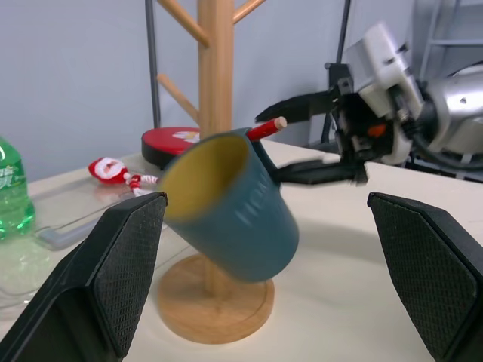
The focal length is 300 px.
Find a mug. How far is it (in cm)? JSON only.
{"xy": [227, 207], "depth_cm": 19.0}
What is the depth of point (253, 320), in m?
0.285
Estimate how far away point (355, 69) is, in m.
0.218
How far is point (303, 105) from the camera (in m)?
0.280
